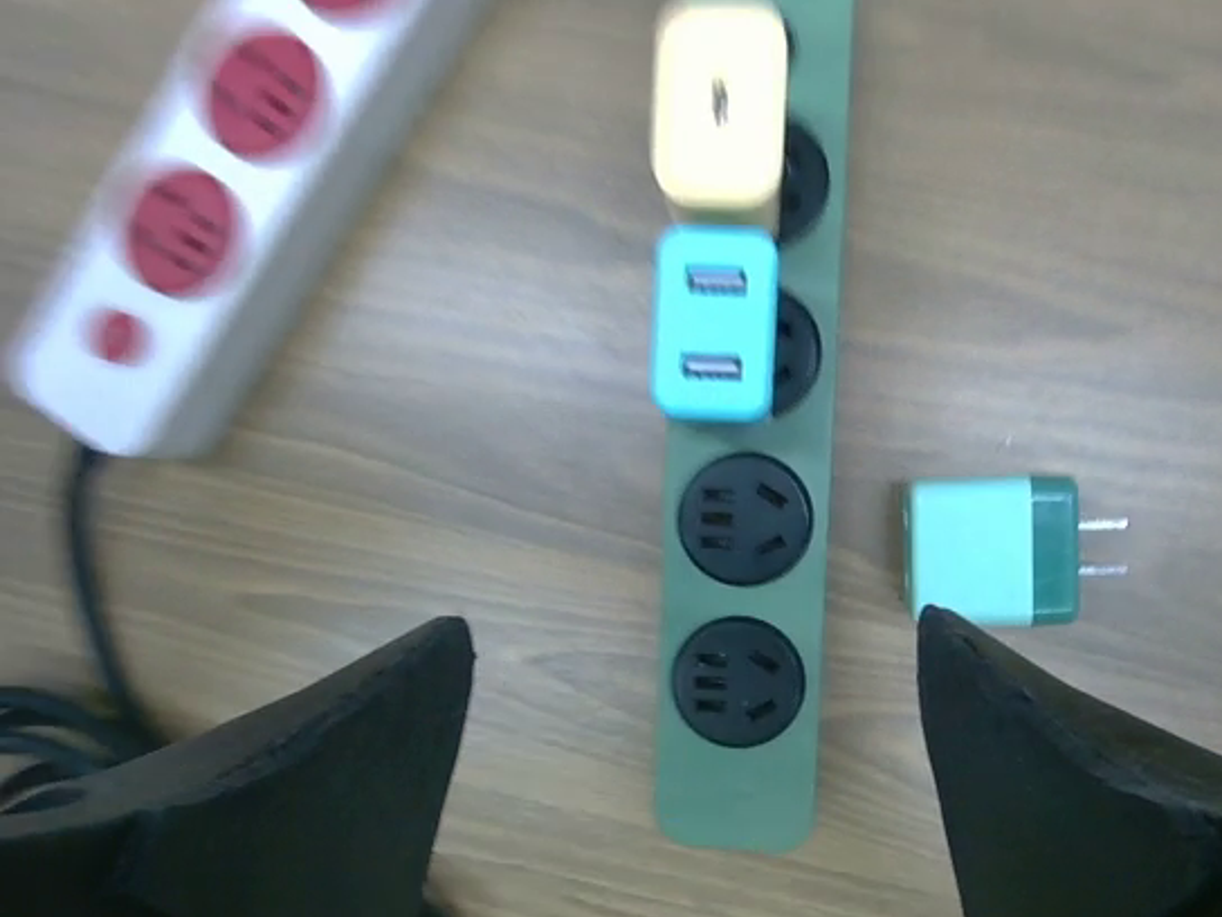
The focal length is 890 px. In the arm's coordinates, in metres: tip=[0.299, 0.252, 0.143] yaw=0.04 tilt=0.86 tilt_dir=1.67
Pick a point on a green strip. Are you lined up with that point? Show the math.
Green strip: at (742, 805)
Spot straight below the gripper: (728, 585)
Gap right in the image ≈ 0.003 m
Gap up in the image ≈ -0.061 m
Image right, in the arm's axes = (cos(yaw), sin(yaw)) = (cos(0.04), sin(0.04)) = (0.999, 0.040)
Image up, in the arm's axes = (-sin(yaw), cos(yaw)) = (-0.040, 0.999)
Move = gap right × image right + gap up × image up = 0.003 × (0.999, 0.040) + (-0.061) × (-0.040, 0.999) = (0.005, -0.061) m
Target = tip + move = (0.299, 0.252) + (0.005, -0.061) = (0.304, 0.191) m
Distance to move = √(0.005² + (-0.061)²) = 0.061 m
Lined up (within 0.02 m)? 0.061 ≥ 0.02, so no
